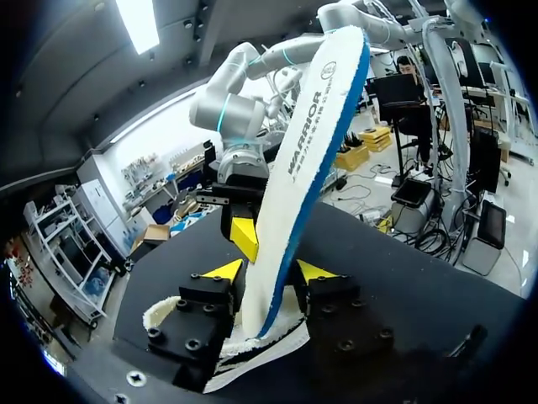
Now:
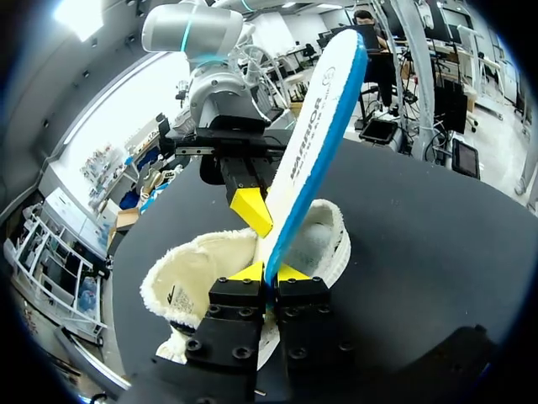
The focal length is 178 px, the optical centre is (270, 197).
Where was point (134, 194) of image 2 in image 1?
[169, 211]
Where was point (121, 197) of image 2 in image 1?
[156, 208]
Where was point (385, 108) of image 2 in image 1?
[421, 167]
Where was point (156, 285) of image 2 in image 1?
[154, 316]
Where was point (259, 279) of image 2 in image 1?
moved
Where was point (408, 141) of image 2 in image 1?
[439, 203]
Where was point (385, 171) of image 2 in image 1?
[379, 262]
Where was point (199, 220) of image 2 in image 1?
[212, 266]
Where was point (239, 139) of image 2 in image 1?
moved
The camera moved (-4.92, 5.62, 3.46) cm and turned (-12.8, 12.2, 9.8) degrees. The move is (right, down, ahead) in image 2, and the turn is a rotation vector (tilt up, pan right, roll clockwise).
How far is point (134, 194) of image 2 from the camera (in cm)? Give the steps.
Match in image 1: (169, 211)
Lens distortion: too large to triangulate
Estimated depth ≈ 322.1 cm
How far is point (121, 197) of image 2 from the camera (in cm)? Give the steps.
Match in image 1: (156, 208)
Lens distortion: too large to triangulate
Estimated depth ≈ 315.1 cm
